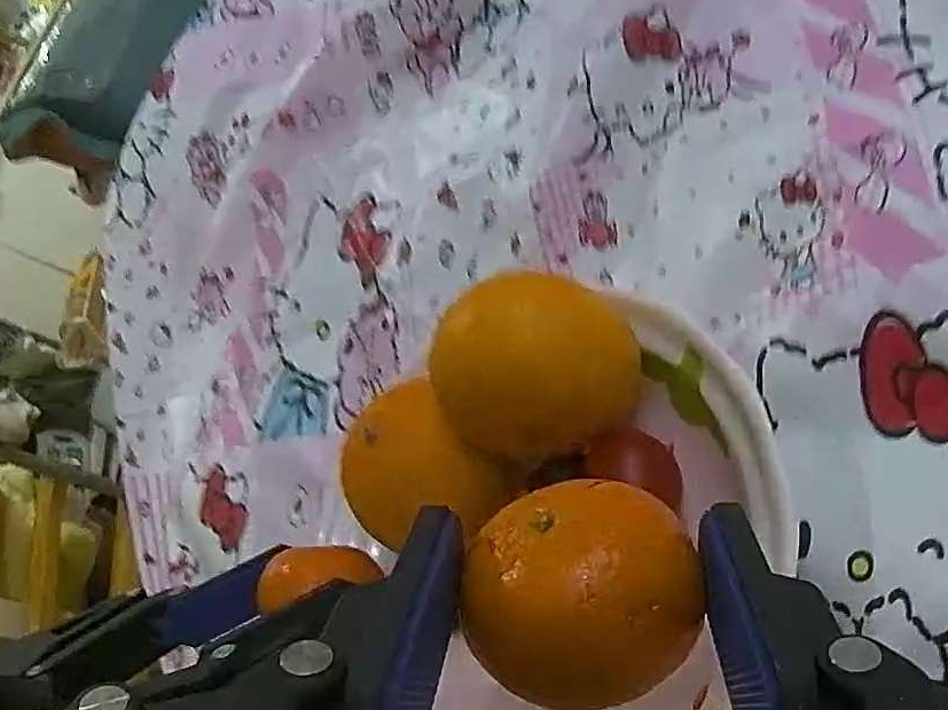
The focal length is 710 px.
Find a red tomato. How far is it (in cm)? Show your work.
Location: (624, 455)
Edges: (587, 443), (683, 480)
Size in the image = sqrt((683 - 587)^2 + (480 - 443)^2) = 103 px
Actual size ≈ 3.0 cm
Distance from the camera = focal length * actual size / size in the image = 710 * 3.0 / 103 = 20.7 cm
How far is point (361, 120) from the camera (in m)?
0.370
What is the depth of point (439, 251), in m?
0.296
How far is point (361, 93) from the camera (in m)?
0.367
